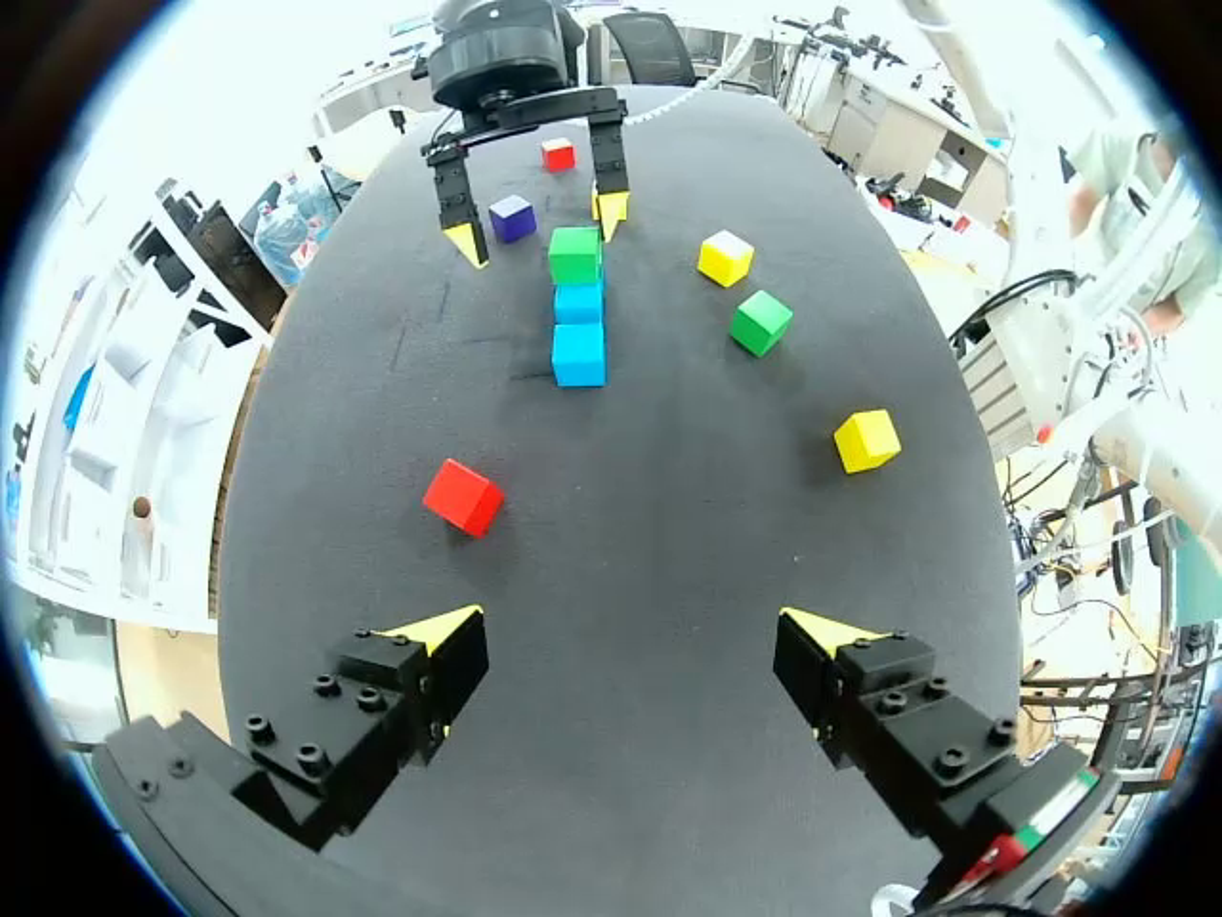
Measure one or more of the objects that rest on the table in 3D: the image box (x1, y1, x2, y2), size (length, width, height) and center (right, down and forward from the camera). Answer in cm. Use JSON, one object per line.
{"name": "red cube", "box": [422, 458, 504, 539], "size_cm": [3.5, 3.0, 2.8], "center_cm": [-8.2, 2.4, 21.9]}
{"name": "yellow cube", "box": [834, 409, 901, 474], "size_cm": [3.3, 3.2, 3.1], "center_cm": [16.4, -1.0, 22.4]}
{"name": "blue cube", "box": [552, 323, 605, 388], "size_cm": [3.1, 3.0, 2.9], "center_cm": [-1.9, -6.3, 25.0]}

